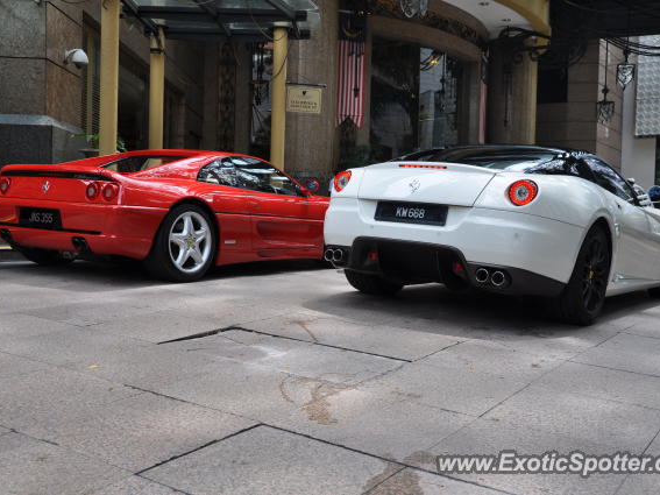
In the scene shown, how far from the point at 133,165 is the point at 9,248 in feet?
5.96

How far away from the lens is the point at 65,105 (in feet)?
36.9

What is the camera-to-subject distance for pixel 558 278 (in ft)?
14.4

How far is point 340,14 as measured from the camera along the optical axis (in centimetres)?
1640

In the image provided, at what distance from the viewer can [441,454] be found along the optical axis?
2332mm

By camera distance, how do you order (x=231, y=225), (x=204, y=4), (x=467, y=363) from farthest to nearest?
1. (x=204, y=4)
2. (x=231, y=225)
3. (x=467, y=363)

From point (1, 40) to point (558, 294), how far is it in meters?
9.14

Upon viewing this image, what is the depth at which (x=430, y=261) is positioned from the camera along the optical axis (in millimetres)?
4690

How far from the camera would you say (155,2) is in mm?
10778

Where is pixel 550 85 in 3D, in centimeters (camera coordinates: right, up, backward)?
(884, 650, -2885)

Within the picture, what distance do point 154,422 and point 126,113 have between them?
14398 mm

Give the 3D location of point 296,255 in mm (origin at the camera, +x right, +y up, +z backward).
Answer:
(-340, -82, -7306)

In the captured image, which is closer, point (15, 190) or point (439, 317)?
point (439, 317)

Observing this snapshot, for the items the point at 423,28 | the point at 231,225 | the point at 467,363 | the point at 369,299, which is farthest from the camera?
the point at 423,28

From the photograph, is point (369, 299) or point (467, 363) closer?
point (467, 363)

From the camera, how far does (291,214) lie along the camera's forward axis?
7.24m

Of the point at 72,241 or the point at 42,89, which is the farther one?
the point at 42,89

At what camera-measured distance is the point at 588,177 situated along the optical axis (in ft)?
16.6

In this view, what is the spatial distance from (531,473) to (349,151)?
15408 mm

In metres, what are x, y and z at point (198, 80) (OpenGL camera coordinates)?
(-3.68, 4.66, -20.29)

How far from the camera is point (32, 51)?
34.3 feet

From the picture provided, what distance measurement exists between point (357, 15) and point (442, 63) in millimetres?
5075

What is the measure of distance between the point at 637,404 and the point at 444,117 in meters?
19.1
